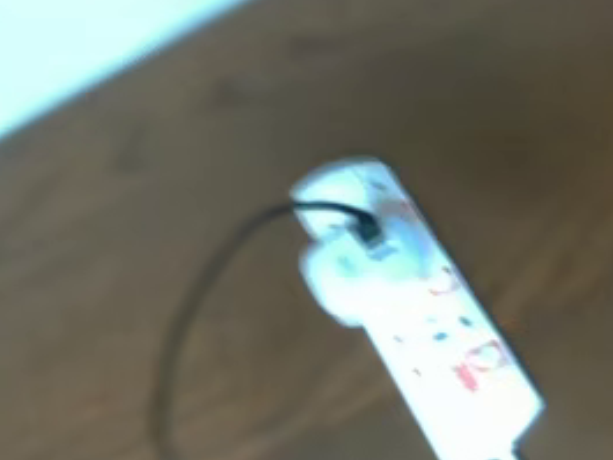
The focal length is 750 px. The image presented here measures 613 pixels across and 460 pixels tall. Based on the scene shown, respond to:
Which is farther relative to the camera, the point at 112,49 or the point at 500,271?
the point at 112,49

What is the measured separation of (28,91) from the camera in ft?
2.034

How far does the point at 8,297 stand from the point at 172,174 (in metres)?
0.154

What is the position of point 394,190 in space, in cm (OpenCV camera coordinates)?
(5.7, -2.6, 49.4)

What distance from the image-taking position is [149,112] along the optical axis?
601mm

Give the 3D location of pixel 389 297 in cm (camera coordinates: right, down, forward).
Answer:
(4.9, 3.9, 44.6)

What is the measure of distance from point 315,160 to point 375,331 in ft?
0.478

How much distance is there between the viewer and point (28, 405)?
1.713ft

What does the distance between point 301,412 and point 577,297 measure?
18.3cm

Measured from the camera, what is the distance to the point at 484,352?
43.5cm

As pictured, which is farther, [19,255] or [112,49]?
[112,49]

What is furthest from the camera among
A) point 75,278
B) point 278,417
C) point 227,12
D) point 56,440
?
point 227,12

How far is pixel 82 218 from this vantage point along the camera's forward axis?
575mm

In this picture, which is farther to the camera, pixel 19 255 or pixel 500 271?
pixel 19 255

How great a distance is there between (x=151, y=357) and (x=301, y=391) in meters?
0.110

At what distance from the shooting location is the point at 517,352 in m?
0.454

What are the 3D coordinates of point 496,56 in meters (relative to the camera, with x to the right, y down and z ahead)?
(0.137, -0.126, 0.541)

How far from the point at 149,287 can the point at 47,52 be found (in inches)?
8.54

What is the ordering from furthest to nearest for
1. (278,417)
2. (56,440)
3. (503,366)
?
(56,440) → (278,417) → (503,366)

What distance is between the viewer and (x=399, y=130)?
0.536m

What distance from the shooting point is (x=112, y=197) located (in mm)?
576

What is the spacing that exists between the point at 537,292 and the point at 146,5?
377mm

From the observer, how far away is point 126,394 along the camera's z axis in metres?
0.508
